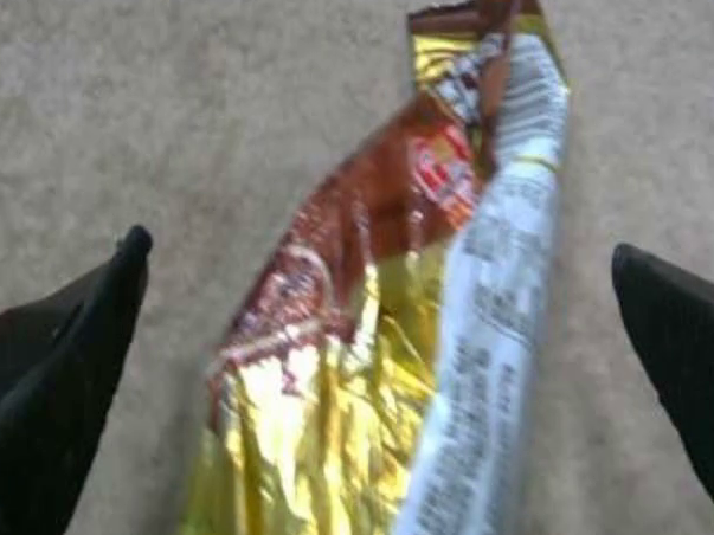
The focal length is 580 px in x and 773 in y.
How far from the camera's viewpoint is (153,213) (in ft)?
0.555

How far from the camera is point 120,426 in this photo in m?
0.149

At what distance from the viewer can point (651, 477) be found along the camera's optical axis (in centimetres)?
15.1

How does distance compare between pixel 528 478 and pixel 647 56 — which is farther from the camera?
pixel 647 56

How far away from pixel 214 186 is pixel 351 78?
0.051 meters

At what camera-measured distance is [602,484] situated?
0.493 ft

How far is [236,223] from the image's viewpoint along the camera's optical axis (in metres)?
0.169

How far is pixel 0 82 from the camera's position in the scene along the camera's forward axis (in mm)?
183

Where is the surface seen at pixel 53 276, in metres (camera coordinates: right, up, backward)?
(-0.087, -0.002, -0.162)

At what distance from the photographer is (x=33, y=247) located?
0.165 meters

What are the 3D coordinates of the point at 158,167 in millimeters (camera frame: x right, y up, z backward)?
(-61, 23, -174)

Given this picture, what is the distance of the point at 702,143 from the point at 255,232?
0.460 ft

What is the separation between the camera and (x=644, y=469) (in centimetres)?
15.2

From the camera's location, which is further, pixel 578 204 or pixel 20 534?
pixel 578 204

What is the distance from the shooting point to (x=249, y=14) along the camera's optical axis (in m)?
0.193

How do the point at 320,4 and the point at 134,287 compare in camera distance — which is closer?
the point at 134,287

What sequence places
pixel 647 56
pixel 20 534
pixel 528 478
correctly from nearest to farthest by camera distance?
pixel 20 534 < pixel 528 478 < pixel 647 56

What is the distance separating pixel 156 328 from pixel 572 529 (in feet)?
0.386

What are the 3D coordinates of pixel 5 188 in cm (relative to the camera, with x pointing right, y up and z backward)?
(-10.7, 1.8, -17.1)

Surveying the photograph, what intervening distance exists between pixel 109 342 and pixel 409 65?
0.120 m

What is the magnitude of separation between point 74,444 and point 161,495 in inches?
2.36

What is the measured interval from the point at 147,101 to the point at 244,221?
47 millimetres

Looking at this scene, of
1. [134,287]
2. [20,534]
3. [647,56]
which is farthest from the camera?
[647,56]
